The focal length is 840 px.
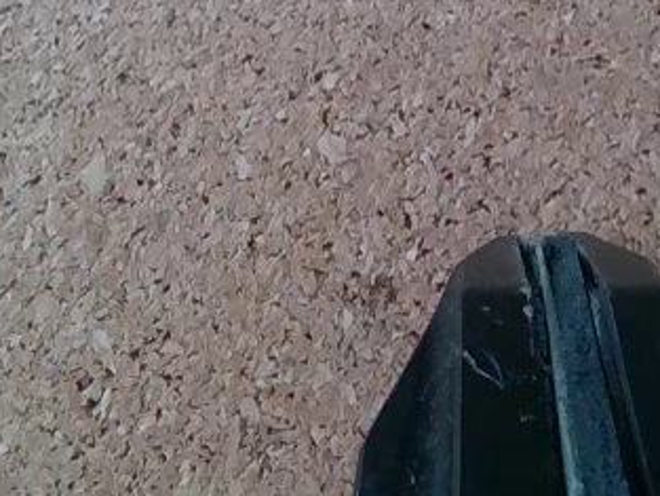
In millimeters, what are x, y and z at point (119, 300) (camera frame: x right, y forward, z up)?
(-26, 113, -7)

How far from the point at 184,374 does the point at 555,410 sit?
0.182ft

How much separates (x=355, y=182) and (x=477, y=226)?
1.8 cm

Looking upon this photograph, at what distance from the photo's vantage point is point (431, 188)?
110mm

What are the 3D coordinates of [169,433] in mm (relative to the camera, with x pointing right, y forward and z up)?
(-19, 106, -22)

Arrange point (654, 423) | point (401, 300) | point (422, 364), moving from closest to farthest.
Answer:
point (654, 423), point (422, 364), point (401, 300)

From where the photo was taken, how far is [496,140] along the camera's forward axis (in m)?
0.111

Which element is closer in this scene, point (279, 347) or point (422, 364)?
point (422, 364)

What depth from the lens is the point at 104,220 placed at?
117 millimetres

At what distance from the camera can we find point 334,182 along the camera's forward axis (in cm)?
11.3

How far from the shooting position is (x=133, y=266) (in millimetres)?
114

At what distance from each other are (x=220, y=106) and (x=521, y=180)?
0.044 m

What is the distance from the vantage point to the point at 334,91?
118 millimetres

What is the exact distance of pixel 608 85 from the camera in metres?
0.111

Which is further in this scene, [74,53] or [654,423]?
[74,53]

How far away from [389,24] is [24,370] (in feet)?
0.219

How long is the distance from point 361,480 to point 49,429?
55 mm

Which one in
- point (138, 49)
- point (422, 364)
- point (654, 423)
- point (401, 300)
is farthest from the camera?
point (138, 49)

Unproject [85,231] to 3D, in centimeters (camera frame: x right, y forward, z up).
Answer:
(-3.2, 11.7, 0.2)

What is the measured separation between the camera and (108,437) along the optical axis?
0.351ft

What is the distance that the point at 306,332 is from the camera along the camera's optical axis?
10.7 centimetres

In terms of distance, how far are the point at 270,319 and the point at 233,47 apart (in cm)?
4.2

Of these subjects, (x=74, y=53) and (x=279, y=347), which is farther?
(x=74, y=53)
